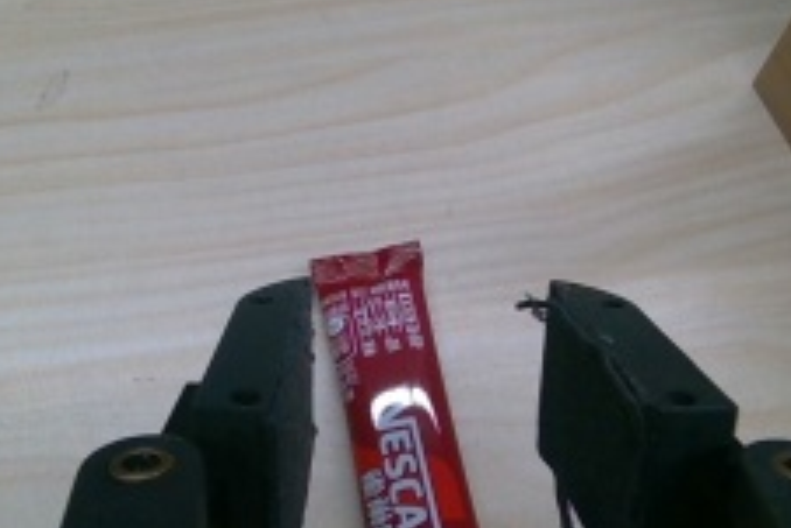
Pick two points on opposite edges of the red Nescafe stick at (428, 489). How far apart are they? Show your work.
Real span ≈ 2.2 cm
Edges: (361, 505), (467, 481)
Span in pixels = √((467 - 361)² + (505 - 481)²) = 109 px
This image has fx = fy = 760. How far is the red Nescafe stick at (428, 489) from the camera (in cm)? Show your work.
Distance from the camera = focal length · real span / span in pixels = 760 · 2.2 / 109 = 15.3 cm
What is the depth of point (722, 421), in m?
0.073
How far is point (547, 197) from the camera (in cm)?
20.2
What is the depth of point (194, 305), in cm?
18.4
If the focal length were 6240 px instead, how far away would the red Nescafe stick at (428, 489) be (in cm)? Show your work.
Distance from the camera = focal length · real span / span in pixels = 6240 · 2.2 / 109 = 125.9 cm
